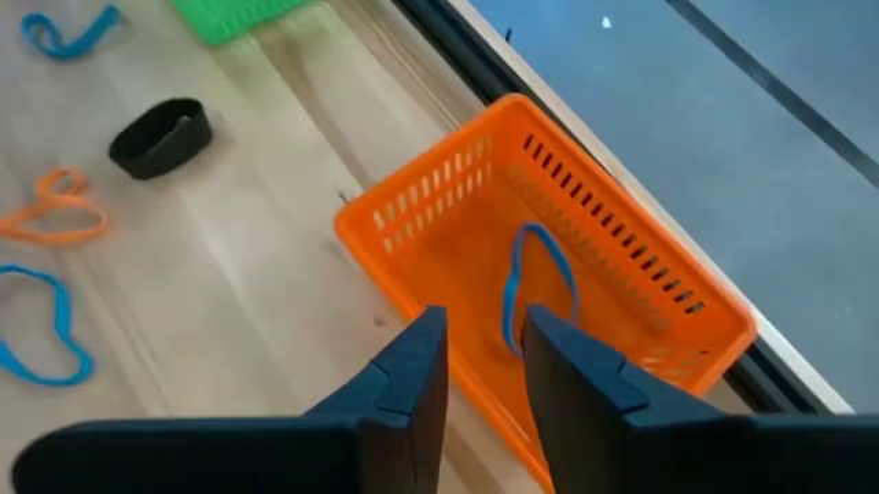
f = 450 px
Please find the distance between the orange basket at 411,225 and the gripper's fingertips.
Around 131 mm, I'd say.
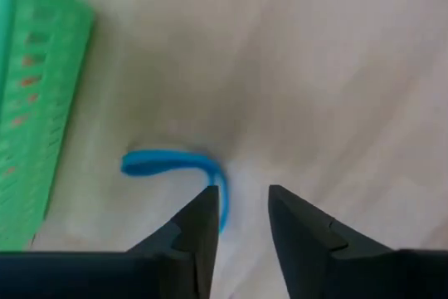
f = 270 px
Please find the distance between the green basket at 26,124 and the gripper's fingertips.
Around 86 mm, I'd say.
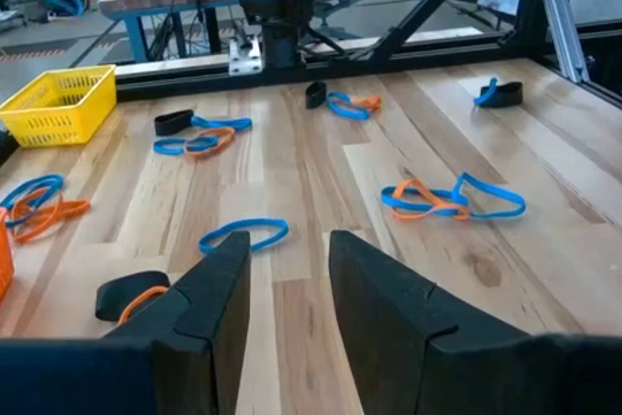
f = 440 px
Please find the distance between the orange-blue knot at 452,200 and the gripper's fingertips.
Around 305 mm, I'd say.
